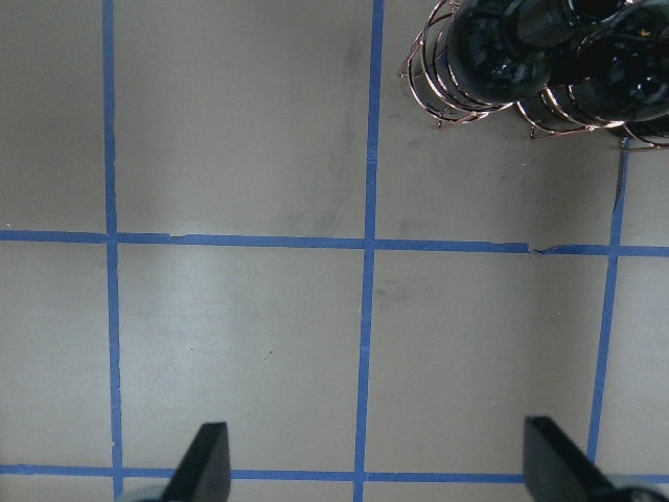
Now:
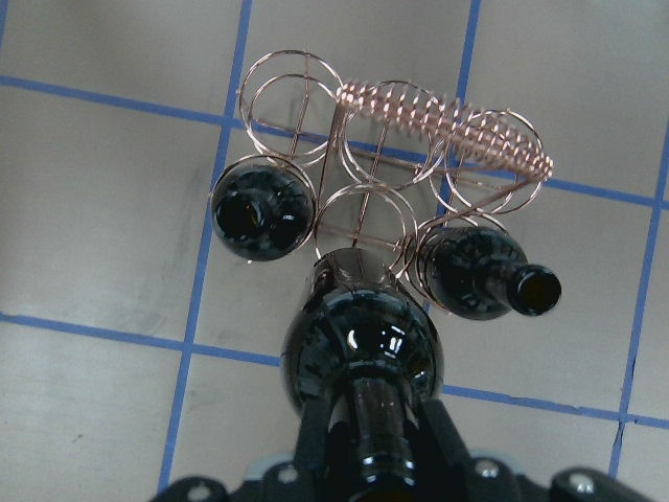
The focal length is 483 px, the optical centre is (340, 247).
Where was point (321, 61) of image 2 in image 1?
out of view
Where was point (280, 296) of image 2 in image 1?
[463, 174]
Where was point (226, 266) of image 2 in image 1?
[399, 148]
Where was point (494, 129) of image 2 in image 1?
out of view
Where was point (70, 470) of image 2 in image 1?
[266, 388]
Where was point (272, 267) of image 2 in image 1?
[449, 142]
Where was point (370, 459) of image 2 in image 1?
moved
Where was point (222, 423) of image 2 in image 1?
[416, 319]
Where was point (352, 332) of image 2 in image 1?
out of view
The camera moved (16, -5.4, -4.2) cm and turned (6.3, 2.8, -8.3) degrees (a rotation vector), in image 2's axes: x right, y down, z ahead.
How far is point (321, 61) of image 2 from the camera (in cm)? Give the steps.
Same point in image 1: out of view, so can't triangulate
Estimated depth ≈ 49.7 cm
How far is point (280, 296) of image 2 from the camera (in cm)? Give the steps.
Same point in image 1: (463, 174)
Lens distortion: small
Without the rotation = (463, 174) rotated by (-6.3, -2.8, 8.3) degrees = (443, 244)
Disparity in x = 443 - 280 = 163 px
Pixels from centre = 443 - 340 = 103 px
Depth = (focal length * move right - pixels from centre * move ahead) / disparity = (483 * 16 - 103 * (-4.2)) / 163 = (7728 - (-432.6)) / 163 = 8160.6 / 163 = 50.1 cm
